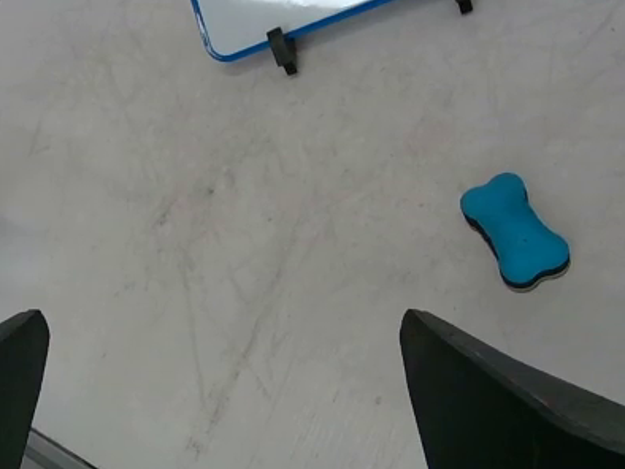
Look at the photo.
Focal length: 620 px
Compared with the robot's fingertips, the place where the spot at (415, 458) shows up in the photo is lower.
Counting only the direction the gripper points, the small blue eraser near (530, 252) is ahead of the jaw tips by 150 millimeters.
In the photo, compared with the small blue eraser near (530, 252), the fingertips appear lower.
